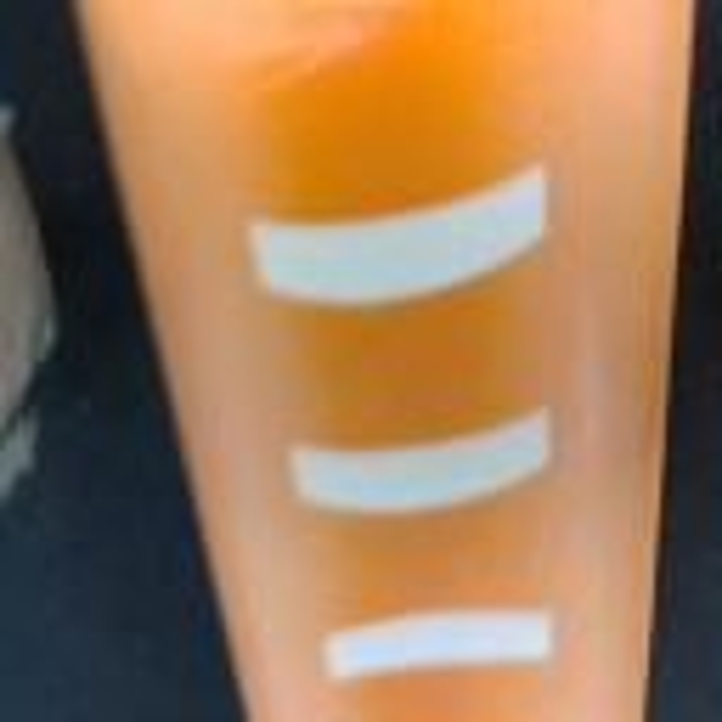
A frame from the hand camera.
> At what distance from the camera does the point at (713, 504) appear?
0.078 metres
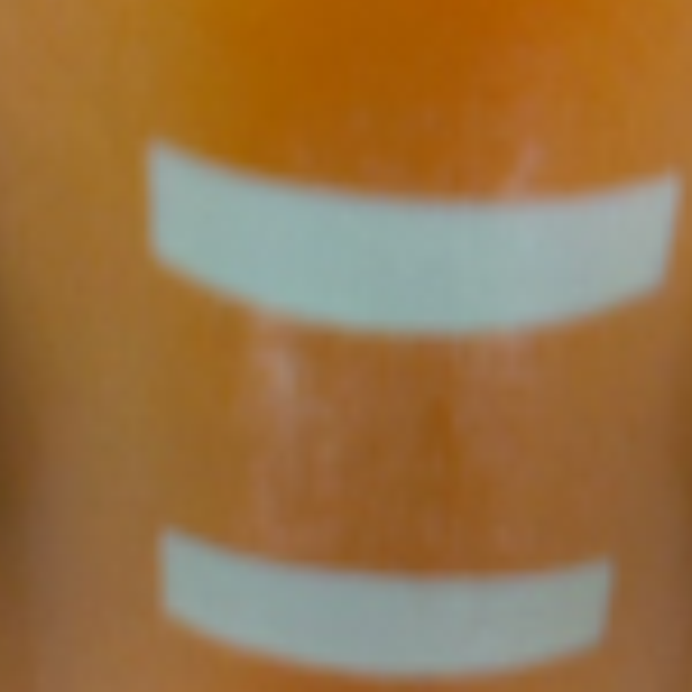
> At what distance from the camera does the orange bread block at (327, 226) appear?
0.056 metres
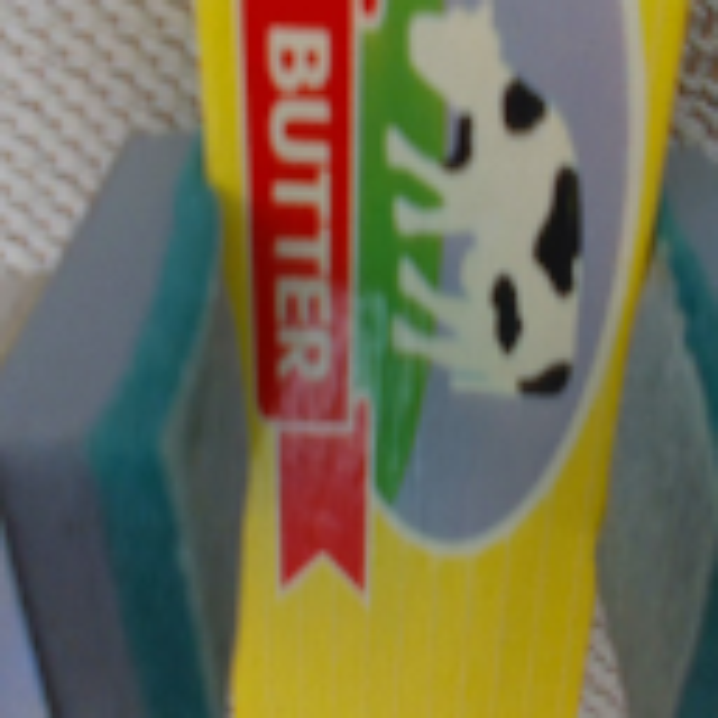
> At what distance from the camera does the yellow flat packet at (423, 367) appear?
0.067 metres
